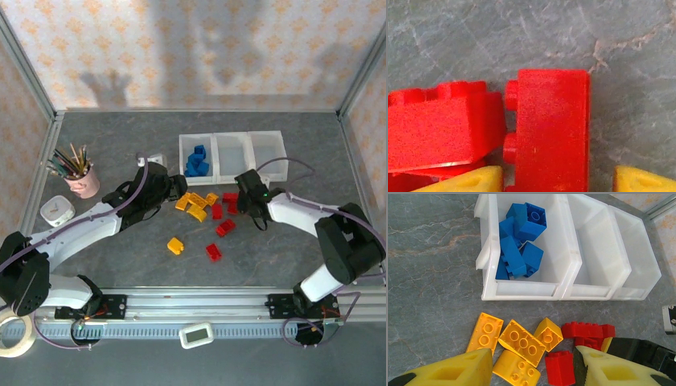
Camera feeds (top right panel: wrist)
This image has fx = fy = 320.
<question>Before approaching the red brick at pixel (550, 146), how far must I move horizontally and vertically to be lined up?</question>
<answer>0.2 cm left, then 1.4 cm up</answer>
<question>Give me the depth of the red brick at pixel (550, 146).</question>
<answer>8.7 cm</answer>
